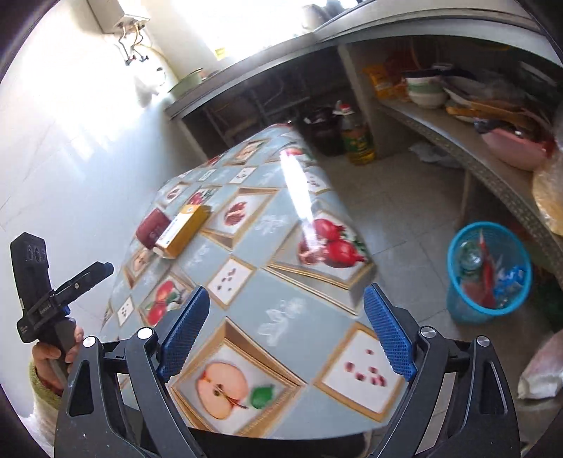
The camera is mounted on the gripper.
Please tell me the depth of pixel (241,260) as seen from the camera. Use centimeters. 28.2 centimeters.
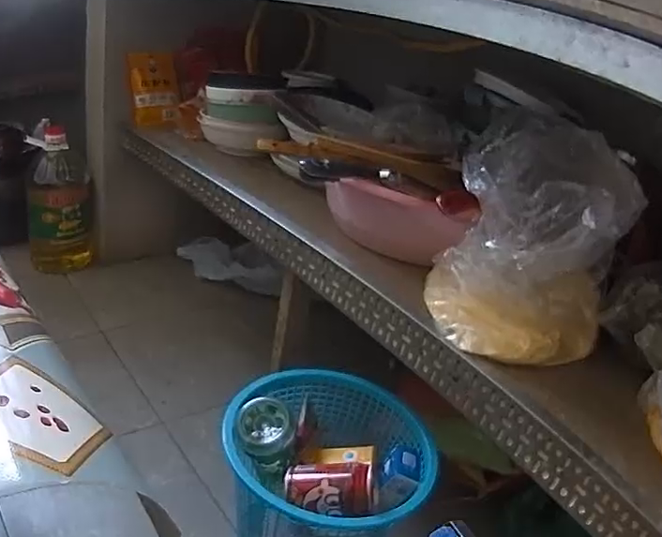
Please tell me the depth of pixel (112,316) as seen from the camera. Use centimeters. 111.7 centimeters.
